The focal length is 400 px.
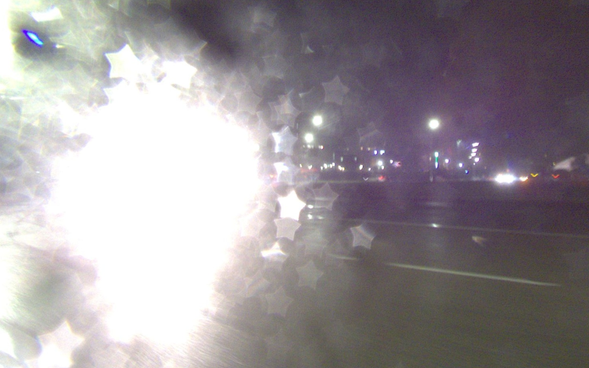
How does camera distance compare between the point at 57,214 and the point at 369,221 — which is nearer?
the point at 369,221

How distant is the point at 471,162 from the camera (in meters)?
76.4

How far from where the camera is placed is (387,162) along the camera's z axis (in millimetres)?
77950

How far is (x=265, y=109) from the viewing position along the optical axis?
26413 millimetres

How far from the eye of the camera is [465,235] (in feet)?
28.1

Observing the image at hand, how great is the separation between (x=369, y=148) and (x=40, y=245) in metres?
73.5

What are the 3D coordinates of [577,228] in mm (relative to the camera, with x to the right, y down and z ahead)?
(6610, 1020, 9290)

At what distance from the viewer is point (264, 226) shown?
10.9 meters

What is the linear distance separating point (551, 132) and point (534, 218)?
20.4 m

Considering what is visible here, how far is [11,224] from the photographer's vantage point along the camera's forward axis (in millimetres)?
12945

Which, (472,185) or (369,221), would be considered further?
(472,185)

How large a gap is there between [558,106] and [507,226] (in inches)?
883

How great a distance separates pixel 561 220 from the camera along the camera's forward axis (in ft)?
35.7

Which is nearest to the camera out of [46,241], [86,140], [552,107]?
[46,241]

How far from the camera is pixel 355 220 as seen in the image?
11.7m

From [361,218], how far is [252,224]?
132 inches

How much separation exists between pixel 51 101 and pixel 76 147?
2767 cm

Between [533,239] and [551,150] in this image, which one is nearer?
[533,239]

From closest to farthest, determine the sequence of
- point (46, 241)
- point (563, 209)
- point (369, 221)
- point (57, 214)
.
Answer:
1. point (46, 241)
2. point (369, 221)
3. point (563, 209)
4. point (57, 214)

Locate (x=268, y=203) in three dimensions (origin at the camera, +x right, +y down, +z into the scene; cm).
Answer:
(-122, 88, 1907)

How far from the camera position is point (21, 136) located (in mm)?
32790

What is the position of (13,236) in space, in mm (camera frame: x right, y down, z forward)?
(-6906, 1237, 10193)

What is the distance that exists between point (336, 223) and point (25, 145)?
34.3 metres
